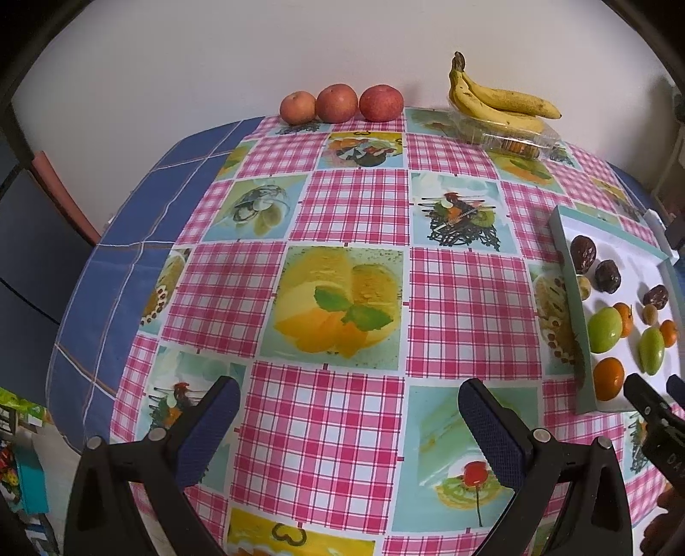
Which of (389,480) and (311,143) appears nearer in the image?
(389,480)

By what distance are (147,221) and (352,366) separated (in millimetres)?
407

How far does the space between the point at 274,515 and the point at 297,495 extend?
0.091 ft

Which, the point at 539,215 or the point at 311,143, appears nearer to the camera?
the point at 539,215

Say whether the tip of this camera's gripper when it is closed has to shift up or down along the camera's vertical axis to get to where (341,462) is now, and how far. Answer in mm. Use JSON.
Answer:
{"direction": "down", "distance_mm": 81}

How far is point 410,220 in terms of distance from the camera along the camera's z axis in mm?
260

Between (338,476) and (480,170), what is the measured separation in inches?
14.74

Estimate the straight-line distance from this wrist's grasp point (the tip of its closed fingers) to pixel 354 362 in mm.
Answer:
69

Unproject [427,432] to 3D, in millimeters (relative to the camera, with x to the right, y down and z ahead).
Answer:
(58, 95, 166)

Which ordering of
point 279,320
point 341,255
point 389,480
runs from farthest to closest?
point 341,255 > point 279,320 > point 389,480

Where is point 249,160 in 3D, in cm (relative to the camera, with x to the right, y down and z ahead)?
(-15.3, -22.2, 35.3)

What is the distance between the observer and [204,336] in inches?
8.70

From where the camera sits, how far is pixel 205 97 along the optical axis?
0.412 meters

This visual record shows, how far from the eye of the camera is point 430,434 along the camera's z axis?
0.165m

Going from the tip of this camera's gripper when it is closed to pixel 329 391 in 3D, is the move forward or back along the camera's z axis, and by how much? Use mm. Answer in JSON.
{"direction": "forward", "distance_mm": 59}

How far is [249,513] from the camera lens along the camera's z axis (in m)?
0.143

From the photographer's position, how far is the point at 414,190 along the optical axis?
0.281m

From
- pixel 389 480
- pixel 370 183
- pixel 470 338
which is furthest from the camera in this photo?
pixel 370 183

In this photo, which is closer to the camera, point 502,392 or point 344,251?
point 502,392

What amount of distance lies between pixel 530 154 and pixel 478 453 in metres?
0.425

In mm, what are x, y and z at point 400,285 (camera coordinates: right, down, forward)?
(46, -13, 226)

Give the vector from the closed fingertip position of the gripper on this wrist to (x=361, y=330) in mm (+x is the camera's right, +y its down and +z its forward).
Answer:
(12, -10, 79)

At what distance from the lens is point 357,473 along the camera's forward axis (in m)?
0.157

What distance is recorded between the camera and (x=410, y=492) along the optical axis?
5.73 inches

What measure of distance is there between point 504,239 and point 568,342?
12.6cm

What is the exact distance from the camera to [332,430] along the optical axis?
174 mm

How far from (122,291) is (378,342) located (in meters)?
0.346
